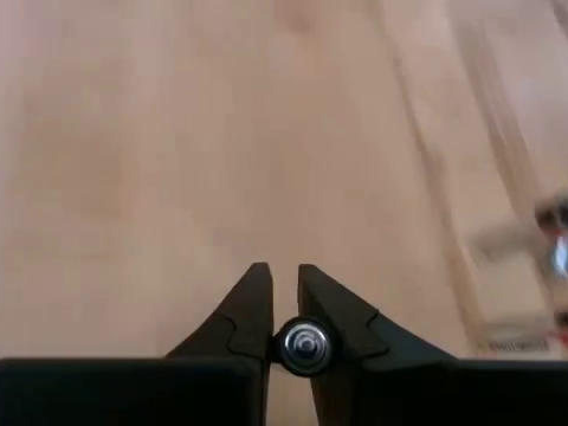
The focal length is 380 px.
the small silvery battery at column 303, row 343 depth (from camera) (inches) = 3
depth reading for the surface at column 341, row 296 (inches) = 3
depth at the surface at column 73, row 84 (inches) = 6
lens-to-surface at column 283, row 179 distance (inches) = 7
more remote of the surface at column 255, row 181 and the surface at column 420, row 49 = surface at column 420, row 49
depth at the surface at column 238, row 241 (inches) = 6
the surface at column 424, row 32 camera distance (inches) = 9
